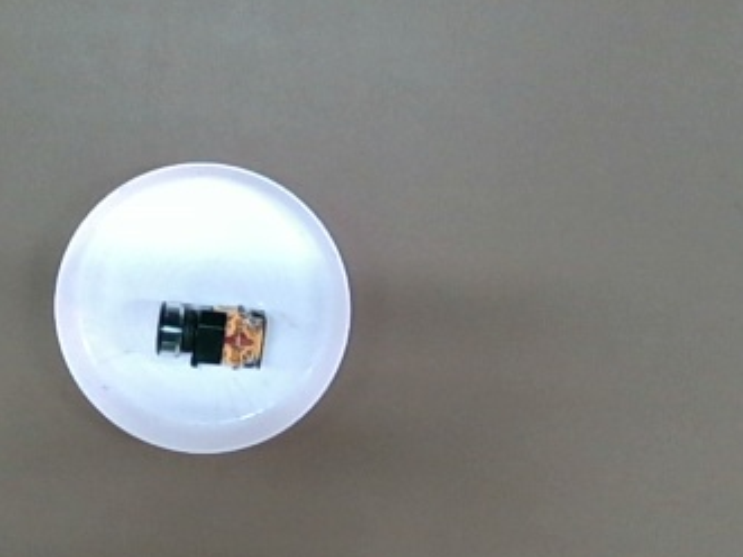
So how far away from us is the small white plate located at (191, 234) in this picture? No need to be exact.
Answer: 55 cm
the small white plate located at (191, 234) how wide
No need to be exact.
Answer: 19 cm
